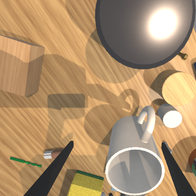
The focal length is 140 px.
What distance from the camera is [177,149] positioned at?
9.09 inches

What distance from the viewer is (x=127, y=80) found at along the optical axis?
0.21 m

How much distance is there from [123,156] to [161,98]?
116mm

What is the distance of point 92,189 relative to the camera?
0.813ft

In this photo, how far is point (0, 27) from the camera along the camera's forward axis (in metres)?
0.23

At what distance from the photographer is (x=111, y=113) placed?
235 mm

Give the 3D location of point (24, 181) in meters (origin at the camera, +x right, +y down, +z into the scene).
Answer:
(-0.145, 0.171, 0.311)

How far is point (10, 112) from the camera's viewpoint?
0.27 metres

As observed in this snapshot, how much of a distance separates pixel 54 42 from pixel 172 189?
35.0 centimetres

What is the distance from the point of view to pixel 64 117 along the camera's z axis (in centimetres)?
25.4

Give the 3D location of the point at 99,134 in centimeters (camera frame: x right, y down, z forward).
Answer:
(0.5, 6.6, 25.0)

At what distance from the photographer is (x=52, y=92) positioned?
244 millimetres

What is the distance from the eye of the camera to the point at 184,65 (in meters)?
0.19

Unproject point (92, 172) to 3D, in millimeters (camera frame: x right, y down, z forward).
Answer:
(-9, 149, 277)
